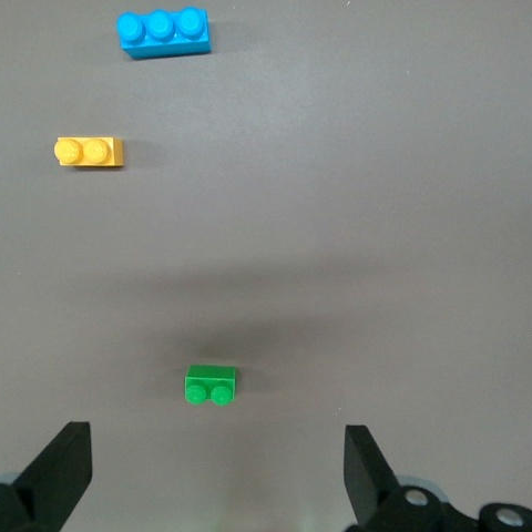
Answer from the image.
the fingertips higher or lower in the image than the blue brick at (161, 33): lower
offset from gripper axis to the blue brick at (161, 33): 7.8 cm to the left, 28.0 cm up
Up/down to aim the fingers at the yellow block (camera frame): up
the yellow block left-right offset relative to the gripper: 18.1 cm to the left
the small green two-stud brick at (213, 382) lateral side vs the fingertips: left
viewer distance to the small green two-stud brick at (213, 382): 53.7 cm
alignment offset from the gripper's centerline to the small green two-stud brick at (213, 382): 3.3 cm to the left, 11.0 cm down
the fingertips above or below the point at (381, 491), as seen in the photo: above
